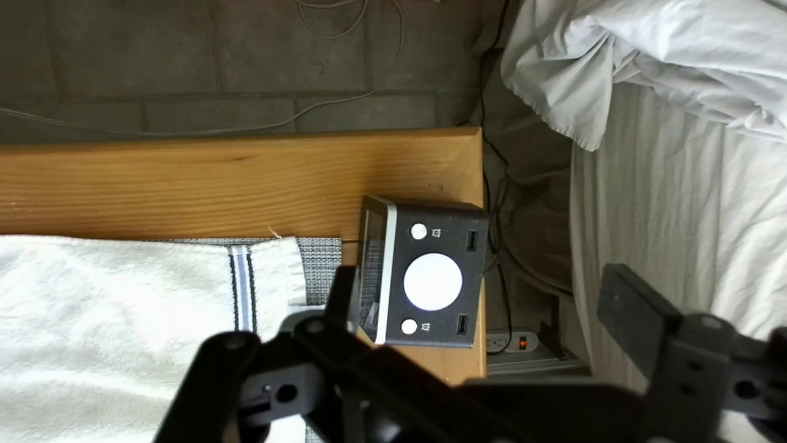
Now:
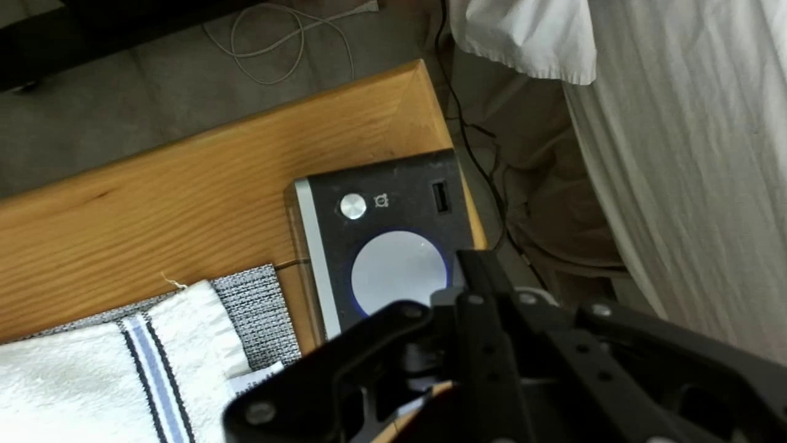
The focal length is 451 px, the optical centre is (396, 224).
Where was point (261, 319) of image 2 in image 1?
[322, 272]
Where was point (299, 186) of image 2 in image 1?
[390, 208]
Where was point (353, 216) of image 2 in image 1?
[416, 237]
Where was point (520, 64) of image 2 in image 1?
[545, 116]
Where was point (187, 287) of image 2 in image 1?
[281, 238]
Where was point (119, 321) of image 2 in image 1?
[229, 247]
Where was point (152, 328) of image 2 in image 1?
[250, 258]
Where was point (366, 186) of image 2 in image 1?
[430, 221]
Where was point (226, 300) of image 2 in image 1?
[303, 253]
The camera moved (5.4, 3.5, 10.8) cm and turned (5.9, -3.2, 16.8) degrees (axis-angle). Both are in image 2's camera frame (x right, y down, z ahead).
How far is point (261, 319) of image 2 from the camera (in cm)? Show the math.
Same point in image 1: (322, 272)
Lens distortion: small
Corrected for the turn = (322, 272) rotated by (-5.9, 3.2, -16.8) degrees = (370, 335)
Shift in x = 370 − 261 = 109 px
Pixels from centre = 370 − 396 = -26 px
Depth = (focal length × move right − pixels from centre × move ahead) / shift = (451 × 5.4 − (-26) × 10.8) / 109 = (2435.4 − (-280.8)) / 109 = 2716.2 / 109 = 24.9 cm
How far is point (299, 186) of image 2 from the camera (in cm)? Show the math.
Same point in image 1: (390, 208)
Lens distortion: small
Corrected for the turn = (390, 208) rotated by (-5.9, 3.2, -16.8) degrees = (417, 253)
Shift in x = 417 − 299 = 118 px
Pixels from centre = 417 − 396 = 21 px
Depth = (focal length × move right − pixels from centre × move ahead) / shift = (451 × 5.4 − 21 × 10.8) / 118 = (2435.4 − 226.8) / 118 = 2208.6 / 118 = 18.7 cm
